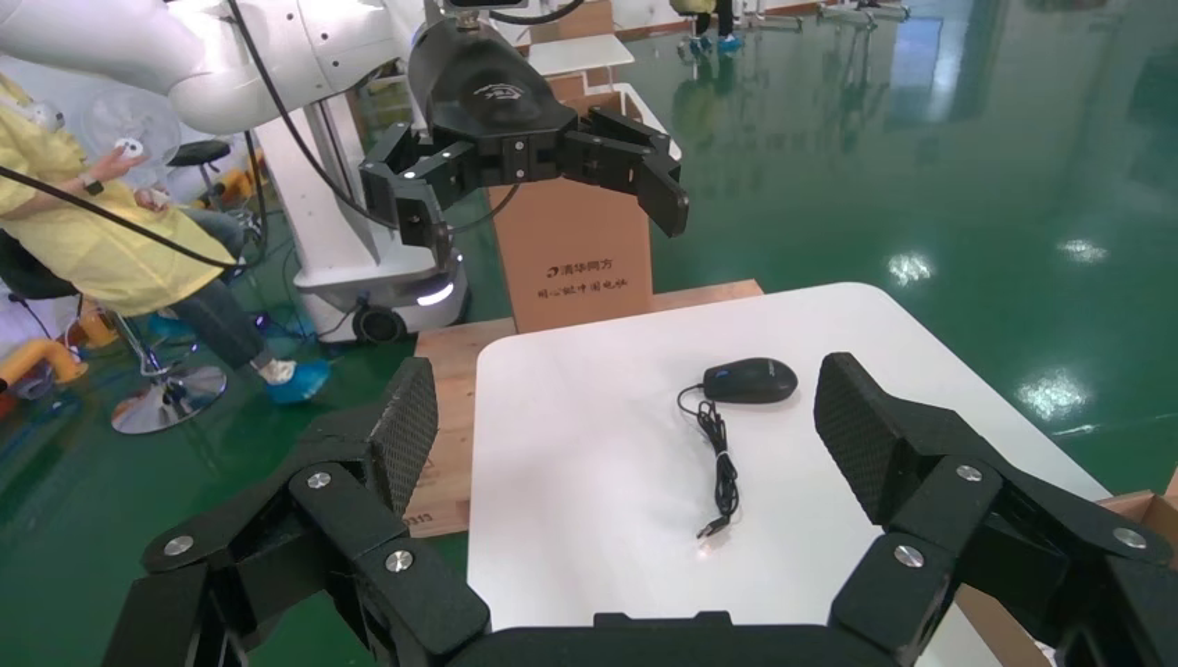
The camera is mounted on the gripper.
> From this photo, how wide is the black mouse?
It's about 5.0 cm across.
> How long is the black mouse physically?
Estimated 10.3 cm.
